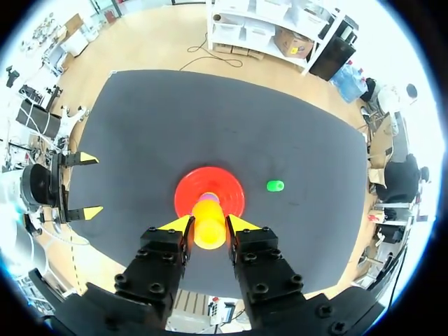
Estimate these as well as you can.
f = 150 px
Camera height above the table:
36.6 centimetres
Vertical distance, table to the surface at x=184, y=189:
2.0 centimetres
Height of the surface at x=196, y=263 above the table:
0.0 centimetres
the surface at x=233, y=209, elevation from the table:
2.3 centimetres
